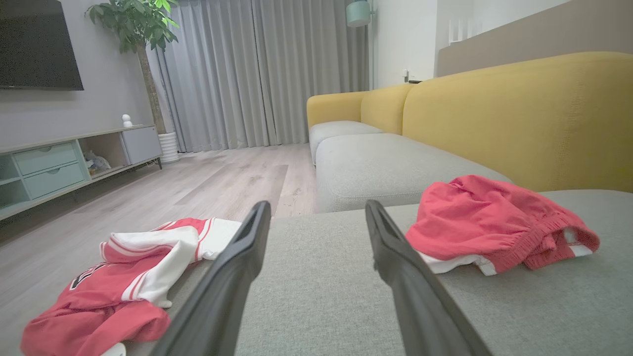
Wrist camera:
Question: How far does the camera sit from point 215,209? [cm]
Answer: about 150 centimetres

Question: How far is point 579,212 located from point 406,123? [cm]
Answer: about 130 centimetres

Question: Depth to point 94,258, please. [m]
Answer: about 1.06 metres

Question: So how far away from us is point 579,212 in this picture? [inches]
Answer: about 15 inches

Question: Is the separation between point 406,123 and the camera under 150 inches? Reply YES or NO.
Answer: YES

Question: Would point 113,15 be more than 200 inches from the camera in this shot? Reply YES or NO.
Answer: NO

